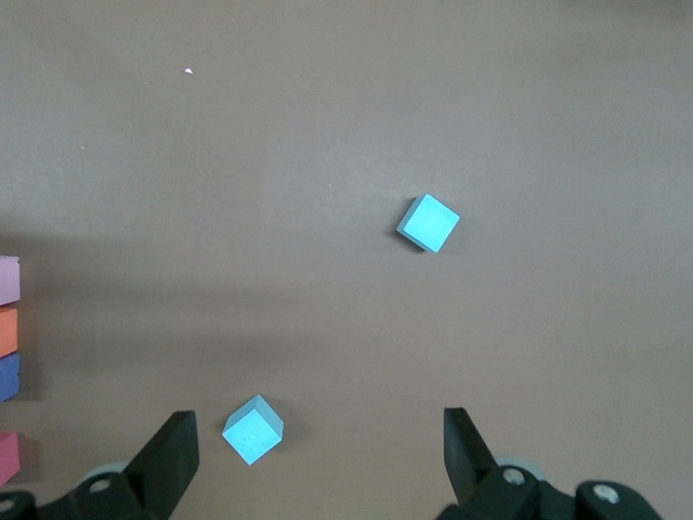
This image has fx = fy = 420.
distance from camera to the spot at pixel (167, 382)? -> About 628 mm from the camera.
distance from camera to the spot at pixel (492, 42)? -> About 623 mm from the camera.
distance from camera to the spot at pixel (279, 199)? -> About 619 mm from the camera.
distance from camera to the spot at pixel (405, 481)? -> About 671 mm from the camera.
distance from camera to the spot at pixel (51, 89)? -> About 582 mm from the camera.
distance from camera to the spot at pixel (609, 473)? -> About 698 mm from the camera.
